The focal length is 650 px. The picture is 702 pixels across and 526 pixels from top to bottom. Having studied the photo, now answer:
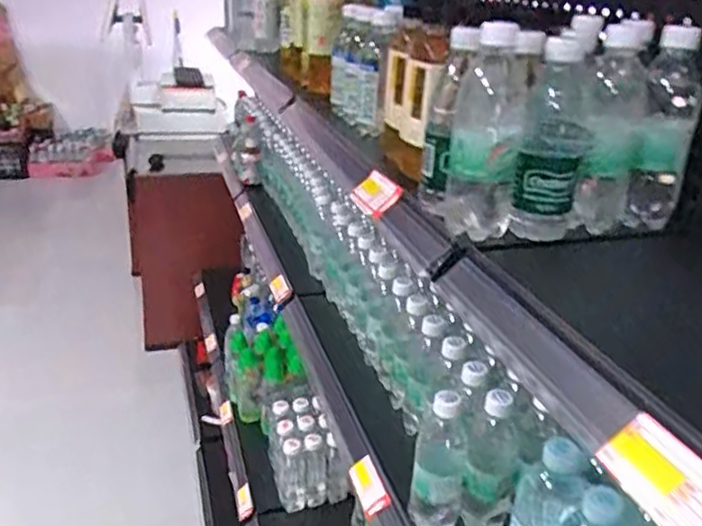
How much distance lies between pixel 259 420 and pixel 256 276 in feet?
1.829

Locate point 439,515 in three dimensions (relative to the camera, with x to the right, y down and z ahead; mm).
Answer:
(105, 300, 775)

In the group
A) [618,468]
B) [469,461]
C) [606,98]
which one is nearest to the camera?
[618,468]

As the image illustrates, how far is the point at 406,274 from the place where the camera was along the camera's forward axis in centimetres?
96.6

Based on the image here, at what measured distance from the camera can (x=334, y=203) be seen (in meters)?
1.245

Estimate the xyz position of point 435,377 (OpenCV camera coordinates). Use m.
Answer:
(0.111, 0.150, 0.853)

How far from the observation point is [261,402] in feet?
5.720

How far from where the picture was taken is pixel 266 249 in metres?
2.074

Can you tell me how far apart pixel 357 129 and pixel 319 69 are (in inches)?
12.50

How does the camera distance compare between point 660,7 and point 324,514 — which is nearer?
point 660,7

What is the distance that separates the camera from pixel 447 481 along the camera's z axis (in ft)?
2.481

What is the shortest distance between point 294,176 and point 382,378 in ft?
2.106

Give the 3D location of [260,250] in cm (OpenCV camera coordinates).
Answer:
(-28.9, -3.9, 209.5)

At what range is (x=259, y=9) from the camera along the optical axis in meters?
1.593

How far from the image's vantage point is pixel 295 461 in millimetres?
1479

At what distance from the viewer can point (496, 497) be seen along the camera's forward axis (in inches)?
30.16

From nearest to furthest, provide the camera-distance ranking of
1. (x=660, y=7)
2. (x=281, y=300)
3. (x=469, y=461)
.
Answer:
(x=660, y=7)
(x=469, y=461)
(x=281, y=300)

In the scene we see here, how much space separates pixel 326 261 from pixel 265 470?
58.9 centimetres

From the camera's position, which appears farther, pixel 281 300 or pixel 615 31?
pixel 281 300

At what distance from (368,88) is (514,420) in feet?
1.561

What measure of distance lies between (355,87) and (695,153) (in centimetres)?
47.6

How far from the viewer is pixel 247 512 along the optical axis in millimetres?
1529
